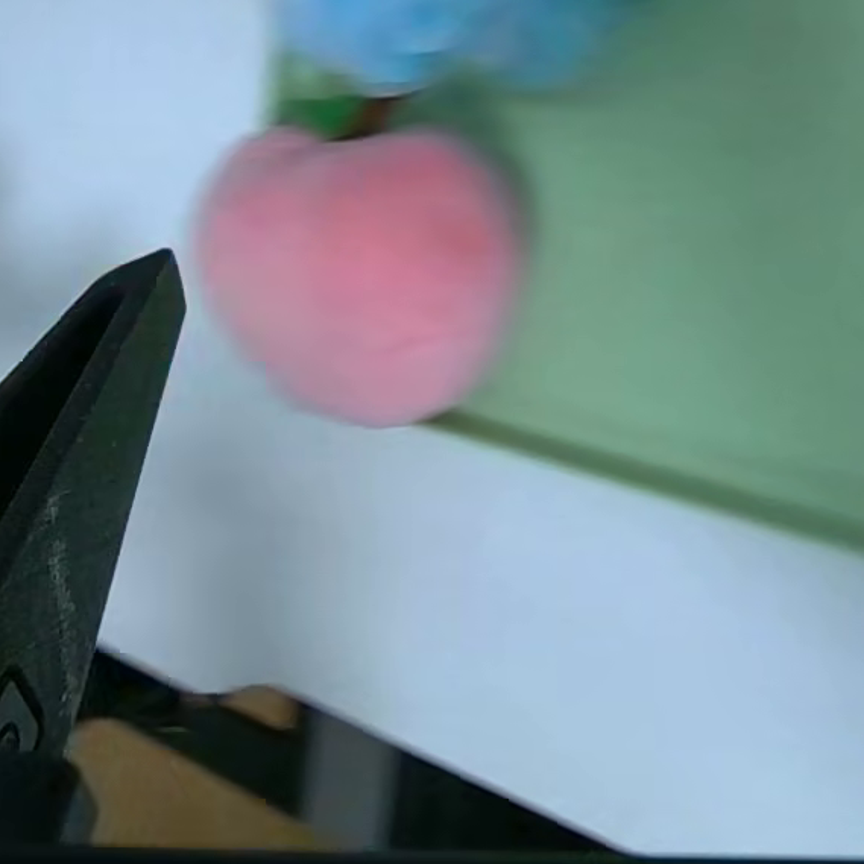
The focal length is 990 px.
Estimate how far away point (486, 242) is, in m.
0.320
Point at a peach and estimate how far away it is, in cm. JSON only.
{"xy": [356, 271], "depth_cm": 30.4}
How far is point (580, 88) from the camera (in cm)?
35.2
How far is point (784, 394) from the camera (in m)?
0.322
